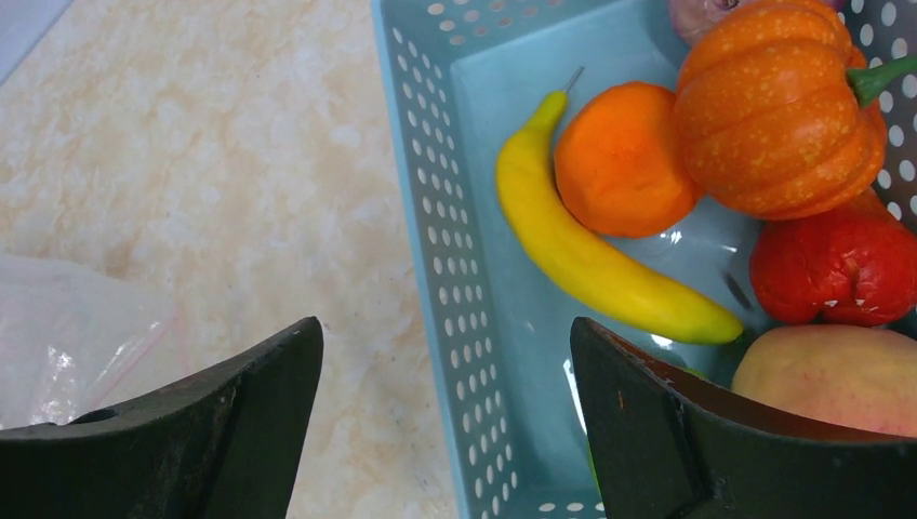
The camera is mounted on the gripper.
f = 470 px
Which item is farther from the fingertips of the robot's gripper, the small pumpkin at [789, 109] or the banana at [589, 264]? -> small pumpkin
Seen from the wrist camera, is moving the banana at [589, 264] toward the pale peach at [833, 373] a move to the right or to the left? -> right
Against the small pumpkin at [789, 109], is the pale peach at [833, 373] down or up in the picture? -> down
